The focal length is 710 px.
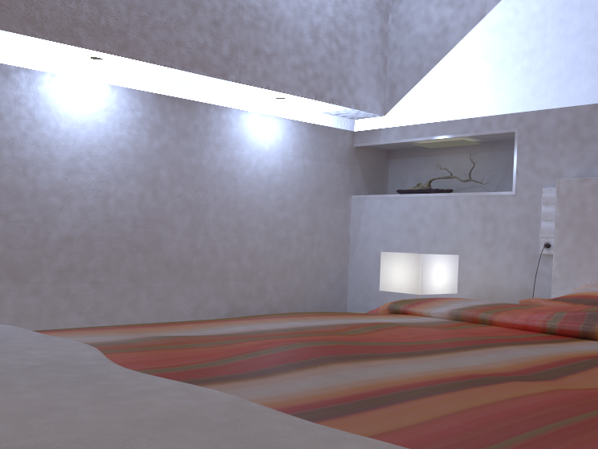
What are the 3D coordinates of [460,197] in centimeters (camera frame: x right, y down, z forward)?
(78, -13, 342)

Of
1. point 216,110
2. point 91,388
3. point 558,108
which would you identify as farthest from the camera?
point 216,110

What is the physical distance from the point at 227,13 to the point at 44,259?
129 cm

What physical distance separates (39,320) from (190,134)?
105cm

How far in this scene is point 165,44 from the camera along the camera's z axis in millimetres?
2923

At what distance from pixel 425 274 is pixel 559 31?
1209mm

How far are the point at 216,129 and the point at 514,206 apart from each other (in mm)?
1415

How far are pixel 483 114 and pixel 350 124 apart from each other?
842 millimetres

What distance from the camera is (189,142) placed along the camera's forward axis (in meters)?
3.26

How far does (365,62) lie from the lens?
3705 millimetres

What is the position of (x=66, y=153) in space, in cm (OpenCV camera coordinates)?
(-93, -28, 288)

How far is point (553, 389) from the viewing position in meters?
1.02

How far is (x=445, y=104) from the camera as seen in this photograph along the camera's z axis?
3.52 meters

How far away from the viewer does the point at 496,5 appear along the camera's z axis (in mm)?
3327

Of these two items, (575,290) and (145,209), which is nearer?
(575,290)

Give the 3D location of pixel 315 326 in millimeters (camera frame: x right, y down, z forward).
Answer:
(39, 244, 1693)

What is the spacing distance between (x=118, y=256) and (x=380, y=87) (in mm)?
1657

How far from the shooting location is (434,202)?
3.54 meters

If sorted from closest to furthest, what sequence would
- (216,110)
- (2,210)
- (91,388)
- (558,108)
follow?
(91,388), (2,210), (558,108), (216,110)

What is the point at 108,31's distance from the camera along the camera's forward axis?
2756mm

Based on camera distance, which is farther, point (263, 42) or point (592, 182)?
point (263, 42)

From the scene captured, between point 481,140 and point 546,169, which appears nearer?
point 546,169

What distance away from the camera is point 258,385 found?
1.00 meters
